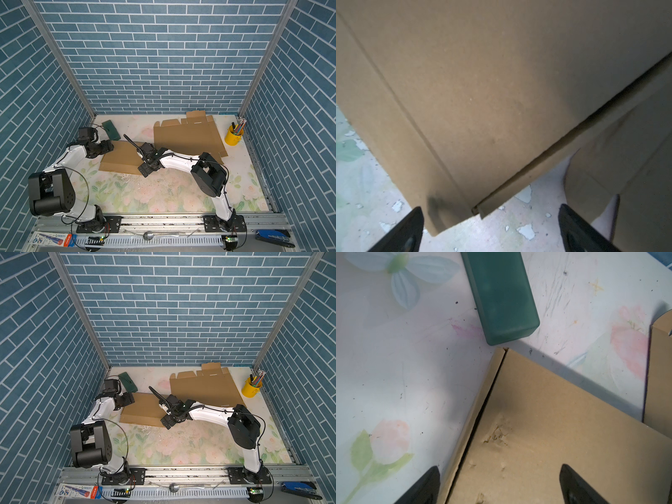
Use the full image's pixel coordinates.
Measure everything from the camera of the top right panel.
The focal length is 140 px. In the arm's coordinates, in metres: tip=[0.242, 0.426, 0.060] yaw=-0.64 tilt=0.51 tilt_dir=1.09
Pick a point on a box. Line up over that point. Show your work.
Box: at (458, 87)
Spot straight below the gripper: (487, 213)
Error right in the image ≈ -0.014 m
Error up in the image ≈ 0.074 m
Image right, in the arm's axes = (cos(yaw), sin(yaw)) = (cos(-0.64), sin(-0.64)) = (0.802, -0.597)
Image up, in the arm's axes = (-sin(yaw), cos(yaw)) = (0.597, 0.802)
Move = error right · image right + error up · image up = -0.014 · (0.802, -0.597) + 0.074 · (0.597, 0.802) = (0.033, 0.068) m
Goal = tip + move = (0.242, 0.426) + (0.033, 0.068) = (0.275, 0.494) m
Distance to move = √(0.033² + 0.068²) = 0.076 m
Lined up before the move (within 0.02 m)? 0.076 ≥ 0.02, so no
